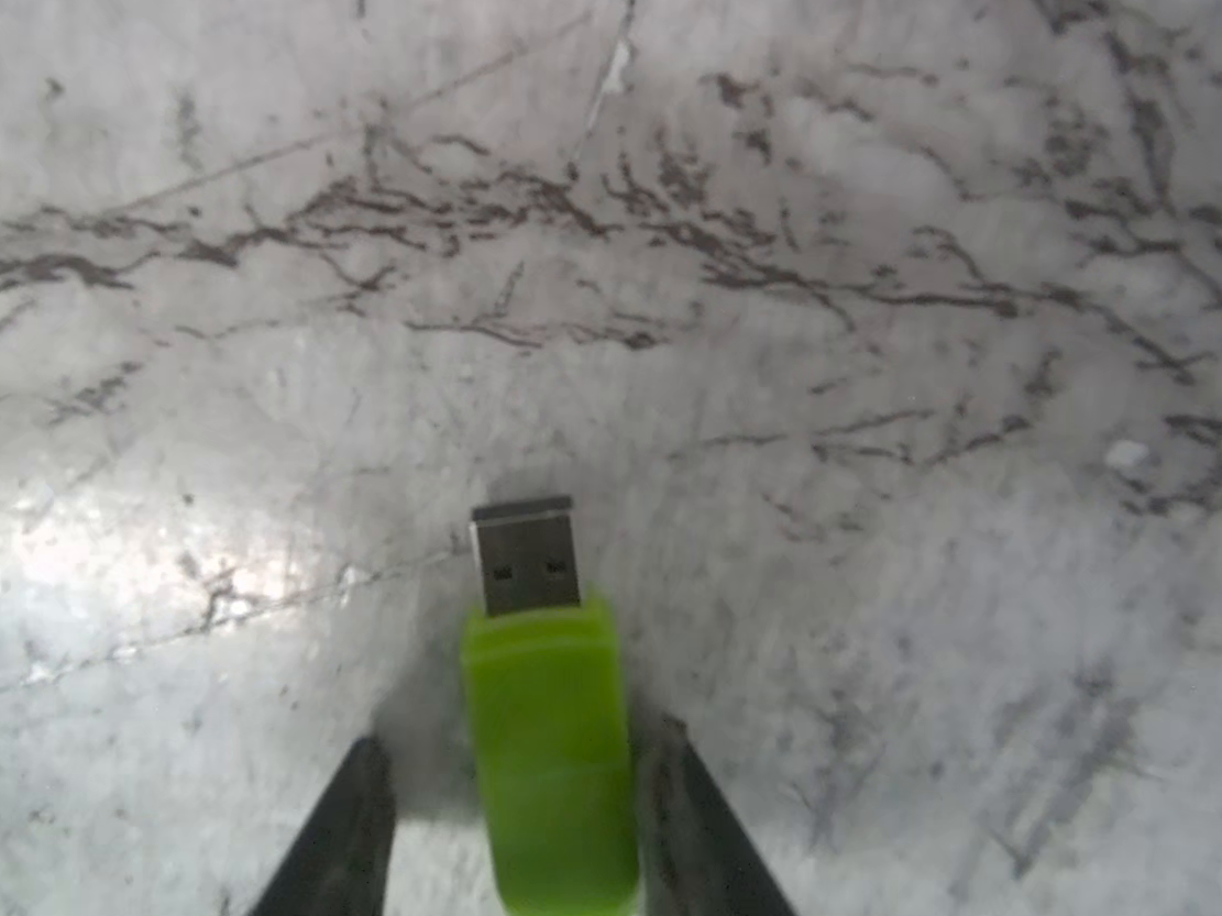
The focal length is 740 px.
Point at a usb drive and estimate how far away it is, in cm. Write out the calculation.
Pixel: (536, 650)
Edge pixels: (470, 729), (625, 708)
Size in the image = √((625 - 470)² + (729 - 708)²) = 156 px
Real size ≈ 1.8 cm
Depth = focal length × real size / size in the image = 740 × 1.8 / 156 = 8.5 cm
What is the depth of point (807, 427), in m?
0.090
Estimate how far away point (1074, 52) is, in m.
0.081
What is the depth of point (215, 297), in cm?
8.5
